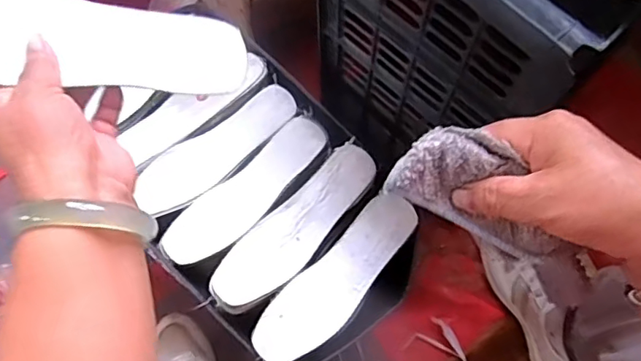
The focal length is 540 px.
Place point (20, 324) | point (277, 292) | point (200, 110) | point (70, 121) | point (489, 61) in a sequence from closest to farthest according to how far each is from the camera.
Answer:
1. point (20, 324)
2. point (70, 121)
3. point (489, 61)
4. point (277, 292)
5. point (200, 110)

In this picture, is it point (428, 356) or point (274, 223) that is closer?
point (274, 223)

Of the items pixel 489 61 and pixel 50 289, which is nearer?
pixel 50 289

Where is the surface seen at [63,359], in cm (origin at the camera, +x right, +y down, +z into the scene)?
(-12.2, 8.5, 25.7)

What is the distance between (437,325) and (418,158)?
1.729 ft

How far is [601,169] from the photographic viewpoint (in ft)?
0.88

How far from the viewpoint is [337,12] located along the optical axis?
0.62 meters

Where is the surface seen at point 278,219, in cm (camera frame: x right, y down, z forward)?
(-5.0, 4.6, 64.0)

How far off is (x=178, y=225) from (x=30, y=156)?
0.36m

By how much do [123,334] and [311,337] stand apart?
0.34 m

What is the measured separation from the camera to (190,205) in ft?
2.11

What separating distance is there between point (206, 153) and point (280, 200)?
11.5 cm

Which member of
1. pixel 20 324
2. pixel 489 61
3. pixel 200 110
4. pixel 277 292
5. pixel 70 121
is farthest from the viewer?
pixel 200 110

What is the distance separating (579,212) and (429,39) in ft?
0.98

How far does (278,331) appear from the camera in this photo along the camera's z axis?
0.59m

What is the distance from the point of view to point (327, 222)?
2.061 ft

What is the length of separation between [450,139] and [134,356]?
0.21m

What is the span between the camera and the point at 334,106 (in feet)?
2.65

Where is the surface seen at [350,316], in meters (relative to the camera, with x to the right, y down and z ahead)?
(0.033, 0.151, 0.601)

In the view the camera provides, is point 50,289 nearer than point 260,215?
Yes

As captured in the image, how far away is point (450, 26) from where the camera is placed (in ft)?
1.59

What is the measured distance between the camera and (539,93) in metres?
0.46

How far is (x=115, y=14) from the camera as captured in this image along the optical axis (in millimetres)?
367
